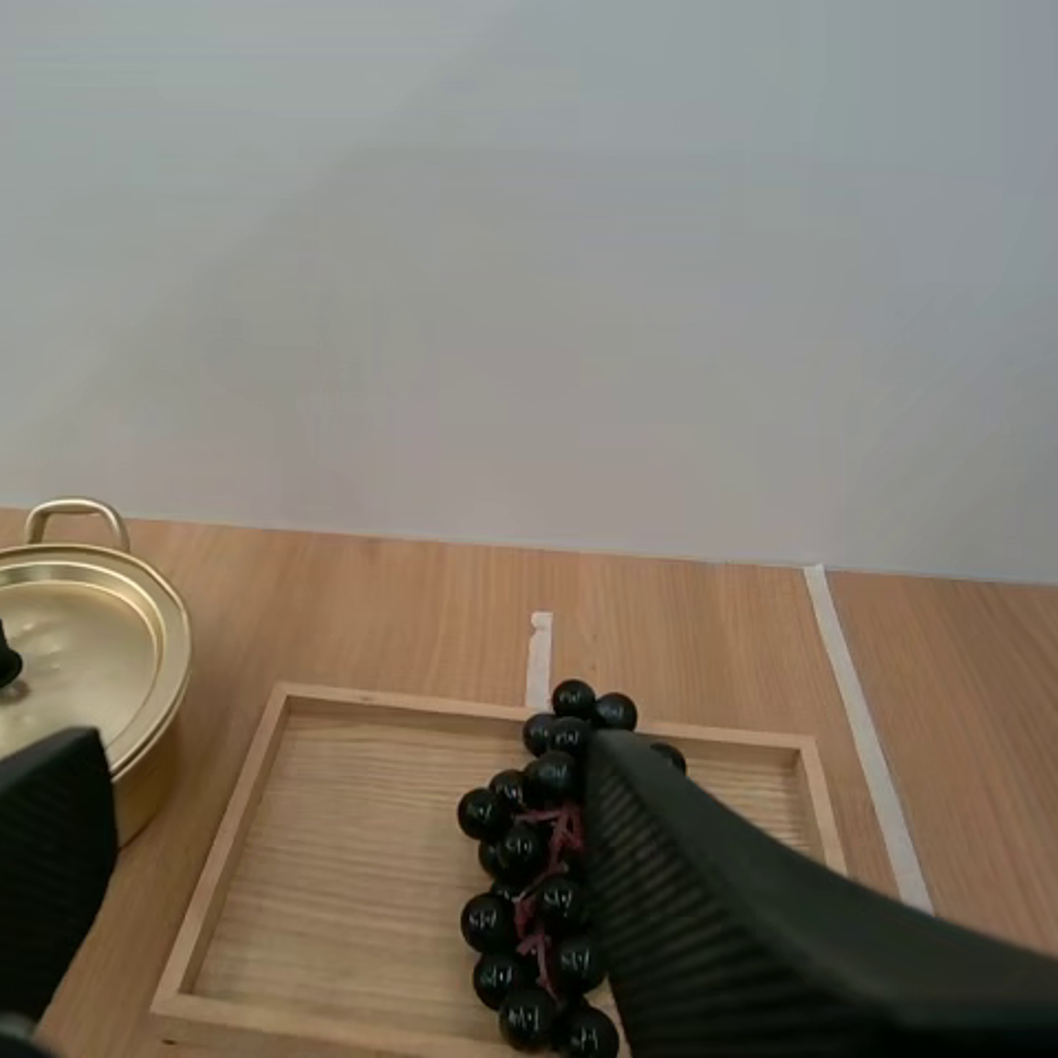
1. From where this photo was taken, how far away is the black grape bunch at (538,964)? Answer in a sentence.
Measured from the camera, the black grape bunch at (538,964) is 30.7 centimetres away.
